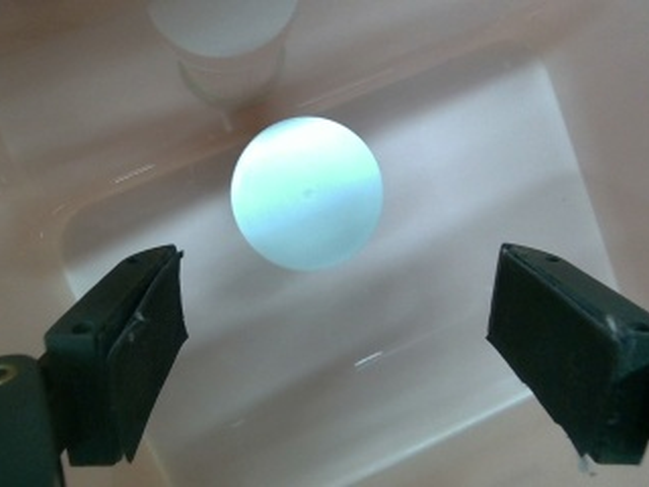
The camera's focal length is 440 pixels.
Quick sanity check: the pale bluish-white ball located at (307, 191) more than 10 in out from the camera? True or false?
false
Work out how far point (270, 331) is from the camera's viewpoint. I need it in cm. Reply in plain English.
In camera coordinates, point (270, 331) has a depth of 17.2 cm.
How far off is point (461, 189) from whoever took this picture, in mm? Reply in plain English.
From the lens, point (461, 189) is about 181 mm away.
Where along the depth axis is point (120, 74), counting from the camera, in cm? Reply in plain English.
Point (120, 74) is at a depth of 15.1 cm.
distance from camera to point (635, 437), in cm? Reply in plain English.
The distance from the camera to point (635, 437) is 7.2 cm.
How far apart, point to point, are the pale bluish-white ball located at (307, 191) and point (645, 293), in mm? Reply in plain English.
The actual distance between the pale bluish-white ball located at (307, 191) and point (645, 293) is close to 155 mm.
